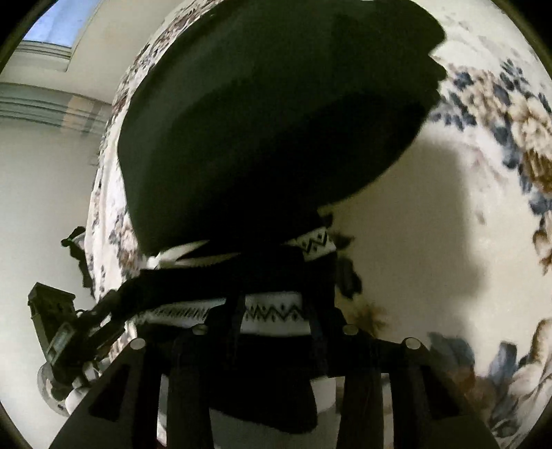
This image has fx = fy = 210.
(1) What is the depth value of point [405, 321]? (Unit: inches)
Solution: Roughly 4.6 in.
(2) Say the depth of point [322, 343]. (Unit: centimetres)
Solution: It's about 7.6 cm away.
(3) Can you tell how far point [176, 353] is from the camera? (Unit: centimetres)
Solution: That's 6.3 cm.
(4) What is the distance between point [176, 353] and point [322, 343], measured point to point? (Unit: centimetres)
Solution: Looks like 5.7 cm.
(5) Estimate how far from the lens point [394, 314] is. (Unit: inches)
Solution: That's 4.8 in.
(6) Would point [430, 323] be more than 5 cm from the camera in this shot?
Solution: Yes.
